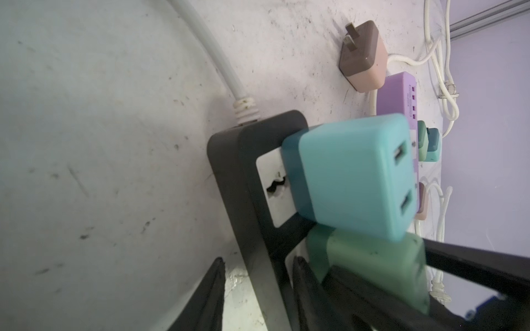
[request] In the picture, does the cyan plug sit to the left or to the right of the jaws of the gripper?
a. right b. left
[reply] a
[request] To get to the cyan plug, must the black socket strip move right or left in the picture?
a. right b. left
[reply] a
[request] Should the gripper move down or up in the image to line up with the cyan plug?
a. down b. up
[reply] b
